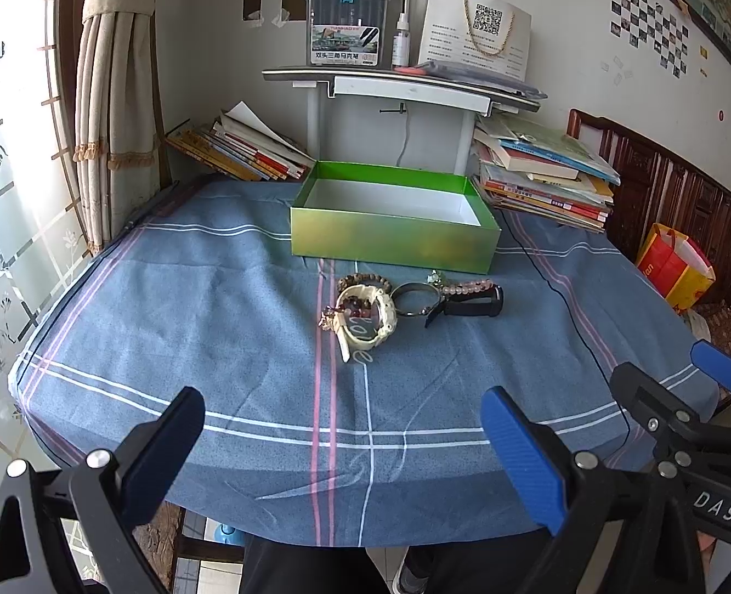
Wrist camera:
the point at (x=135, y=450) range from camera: 6.4 cm
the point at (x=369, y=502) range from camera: 25.7 cm
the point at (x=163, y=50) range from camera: 43.9 cm
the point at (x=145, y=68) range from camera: 35.8 cm
